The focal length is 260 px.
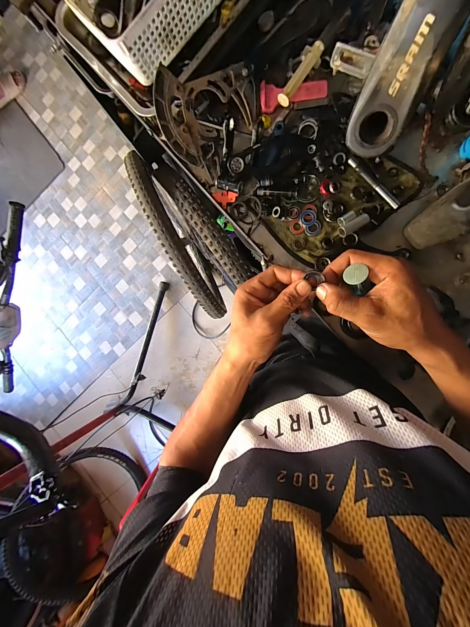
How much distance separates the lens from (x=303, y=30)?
0.453 metres

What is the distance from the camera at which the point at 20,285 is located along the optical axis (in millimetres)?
1502

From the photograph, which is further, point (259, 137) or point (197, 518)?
point (259, 137)

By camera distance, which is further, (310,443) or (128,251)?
(128,251)

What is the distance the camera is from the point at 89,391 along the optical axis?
1582 millimetres

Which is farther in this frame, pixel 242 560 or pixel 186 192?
pixel 186 192

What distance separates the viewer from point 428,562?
0.146 metres

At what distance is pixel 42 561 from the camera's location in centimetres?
123.6

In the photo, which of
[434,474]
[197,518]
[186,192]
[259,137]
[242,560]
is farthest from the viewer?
[186,192]

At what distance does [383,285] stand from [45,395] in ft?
6.543

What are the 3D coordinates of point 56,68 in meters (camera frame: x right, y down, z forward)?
(-0.996, -1.365, 1.432)

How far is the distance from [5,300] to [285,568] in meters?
0.978

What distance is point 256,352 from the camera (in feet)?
0.971

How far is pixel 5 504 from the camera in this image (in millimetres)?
1246

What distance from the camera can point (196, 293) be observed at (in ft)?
2.704

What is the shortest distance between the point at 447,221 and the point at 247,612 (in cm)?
46.1

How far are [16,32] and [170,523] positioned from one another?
94.58 inches

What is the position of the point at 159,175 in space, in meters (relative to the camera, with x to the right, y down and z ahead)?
(-0.232, -0.424, 0.788)

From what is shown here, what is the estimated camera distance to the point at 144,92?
49.0cm

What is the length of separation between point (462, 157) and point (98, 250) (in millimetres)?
1609

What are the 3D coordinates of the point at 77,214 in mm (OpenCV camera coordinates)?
(-926, -581, 1511)

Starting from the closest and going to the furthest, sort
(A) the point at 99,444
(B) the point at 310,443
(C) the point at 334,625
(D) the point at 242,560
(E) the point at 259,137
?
(C) the point at 334,625, (D) the point at 242,560, (B) the point at 310,443, (E) the point at 259,137, (A) the point at 99,444

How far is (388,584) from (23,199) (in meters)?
2.101
